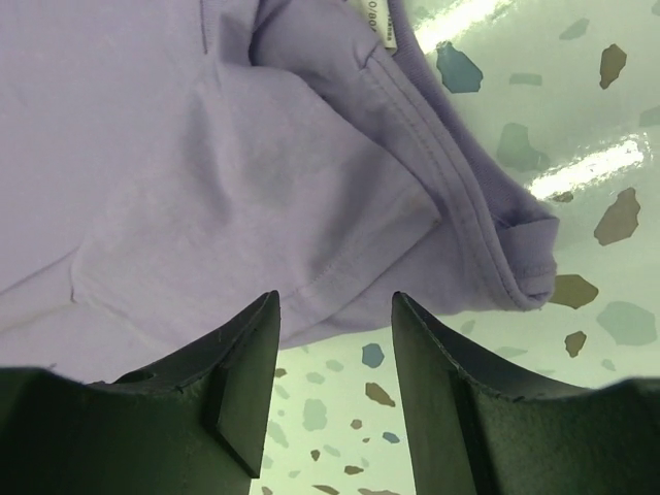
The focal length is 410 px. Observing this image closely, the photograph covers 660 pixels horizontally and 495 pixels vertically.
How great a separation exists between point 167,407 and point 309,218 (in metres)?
0.14

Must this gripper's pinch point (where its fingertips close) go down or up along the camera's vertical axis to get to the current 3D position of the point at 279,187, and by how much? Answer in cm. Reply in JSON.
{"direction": "up", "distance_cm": 4.7}

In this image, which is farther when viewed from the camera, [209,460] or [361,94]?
[361,94]

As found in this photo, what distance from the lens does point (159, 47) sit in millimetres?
178

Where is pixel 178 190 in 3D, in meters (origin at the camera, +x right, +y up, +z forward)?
(-0.080, 0.032, 0.203)

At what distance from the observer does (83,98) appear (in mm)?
200

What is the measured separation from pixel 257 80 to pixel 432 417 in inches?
4.91

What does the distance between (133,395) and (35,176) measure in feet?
0.82

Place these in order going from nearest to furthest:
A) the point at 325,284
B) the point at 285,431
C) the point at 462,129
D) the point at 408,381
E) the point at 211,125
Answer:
the point at 408,381 < the point at 462,129 < the point at 211,125 < the point at 325,284 < the point at 285,431

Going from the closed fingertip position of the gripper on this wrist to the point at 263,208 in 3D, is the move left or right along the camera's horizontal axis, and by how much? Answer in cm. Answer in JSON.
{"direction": "left", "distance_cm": 3.4}

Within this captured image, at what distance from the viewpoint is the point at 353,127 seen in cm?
15.2

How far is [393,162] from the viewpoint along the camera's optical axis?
0.16 metres

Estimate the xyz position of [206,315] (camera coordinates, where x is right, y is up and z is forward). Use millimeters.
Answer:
(-76, -35, 234)

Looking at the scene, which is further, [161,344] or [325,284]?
[161,344]

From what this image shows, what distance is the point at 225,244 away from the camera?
8.27 inches

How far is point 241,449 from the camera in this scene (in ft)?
0.30

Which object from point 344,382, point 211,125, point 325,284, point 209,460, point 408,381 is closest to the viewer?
point 209,460

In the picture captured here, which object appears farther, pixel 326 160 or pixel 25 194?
pixel 25 194

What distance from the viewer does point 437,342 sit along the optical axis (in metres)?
0.10

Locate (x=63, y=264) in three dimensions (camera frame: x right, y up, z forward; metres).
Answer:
(-0.175, -0.007, 0.255)

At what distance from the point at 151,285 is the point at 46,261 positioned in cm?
8.1

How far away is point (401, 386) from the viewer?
125mm

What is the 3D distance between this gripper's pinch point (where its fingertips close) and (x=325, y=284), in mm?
51

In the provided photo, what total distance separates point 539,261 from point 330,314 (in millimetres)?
101

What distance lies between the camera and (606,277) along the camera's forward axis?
160 mm

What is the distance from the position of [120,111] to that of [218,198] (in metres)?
0.06

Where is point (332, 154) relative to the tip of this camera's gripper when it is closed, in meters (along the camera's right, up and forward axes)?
(-0.001, 0.057, 0.009)
